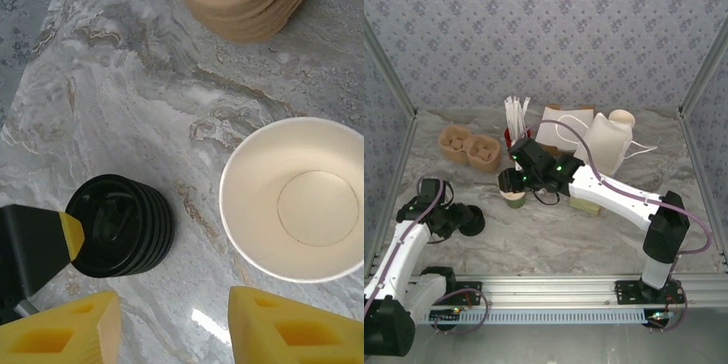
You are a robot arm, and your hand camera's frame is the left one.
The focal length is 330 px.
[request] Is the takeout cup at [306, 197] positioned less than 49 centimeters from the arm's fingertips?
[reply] yes
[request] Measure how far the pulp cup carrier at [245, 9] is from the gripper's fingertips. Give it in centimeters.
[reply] My estimate: 20.8 centimeters.
